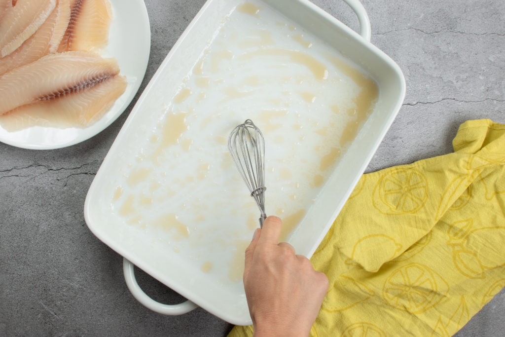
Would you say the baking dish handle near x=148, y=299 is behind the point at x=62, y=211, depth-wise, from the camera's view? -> no
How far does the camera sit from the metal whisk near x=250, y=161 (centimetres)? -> That's 48.0 cm.
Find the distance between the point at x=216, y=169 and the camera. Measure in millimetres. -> It's about 497 mm away.
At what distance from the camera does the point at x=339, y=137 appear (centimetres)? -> About 50.2 cm from the camera.
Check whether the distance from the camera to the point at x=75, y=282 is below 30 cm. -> no
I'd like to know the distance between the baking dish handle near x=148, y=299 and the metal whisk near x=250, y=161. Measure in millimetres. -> Roughly 207 mm in a straight line.
